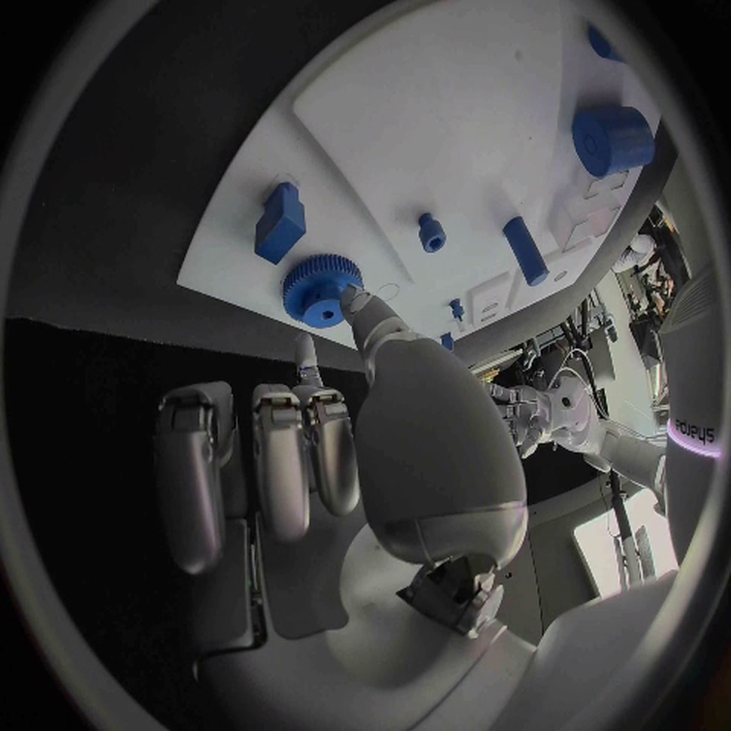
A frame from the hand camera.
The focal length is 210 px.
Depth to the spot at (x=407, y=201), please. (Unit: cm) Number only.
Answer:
8.7
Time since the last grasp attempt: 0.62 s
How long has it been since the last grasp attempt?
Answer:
It has been 0.62 s since the last grasp attempt.
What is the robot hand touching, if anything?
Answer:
A blue gear
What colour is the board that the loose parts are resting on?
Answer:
The board is white.
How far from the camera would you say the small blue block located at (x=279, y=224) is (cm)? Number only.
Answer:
6.9
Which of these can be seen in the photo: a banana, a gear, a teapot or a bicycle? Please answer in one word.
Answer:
Gear
